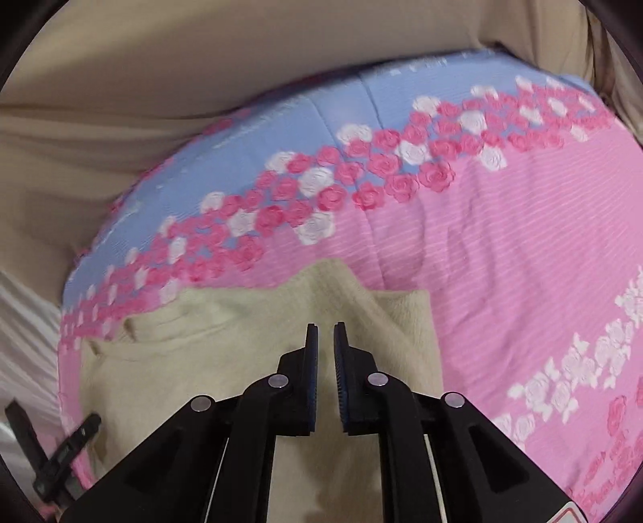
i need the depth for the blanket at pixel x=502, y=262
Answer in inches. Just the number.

5.7

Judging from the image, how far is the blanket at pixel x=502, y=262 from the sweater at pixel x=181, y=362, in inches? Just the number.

10.8

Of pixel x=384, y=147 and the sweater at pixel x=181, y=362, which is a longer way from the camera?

pixel x=384, y=147

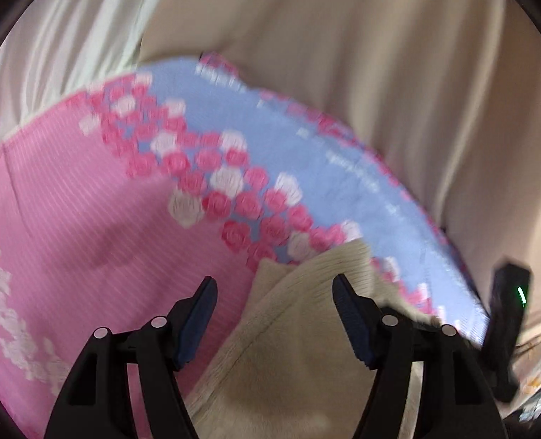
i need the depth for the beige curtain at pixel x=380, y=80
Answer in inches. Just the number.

11.1

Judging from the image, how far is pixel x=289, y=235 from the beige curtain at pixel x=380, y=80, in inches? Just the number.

12.3

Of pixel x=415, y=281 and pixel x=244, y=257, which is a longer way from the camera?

pixel x=415, y=281

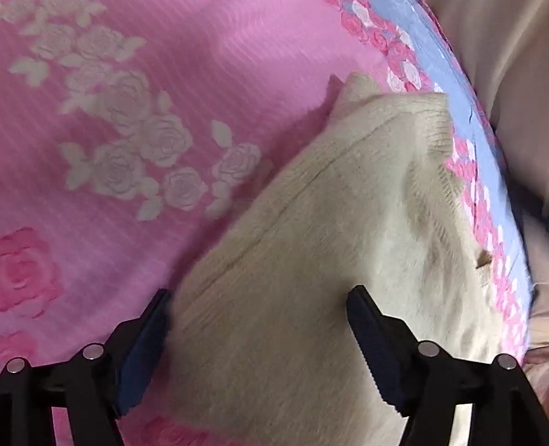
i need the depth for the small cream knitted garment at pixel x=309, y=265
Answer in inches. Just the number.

4.8

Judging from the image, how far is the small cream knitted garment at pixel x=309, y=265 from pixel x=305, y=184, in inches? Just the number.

1.4

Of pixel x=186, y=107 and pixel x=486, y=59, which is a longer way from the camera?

pixel x=486, y=59

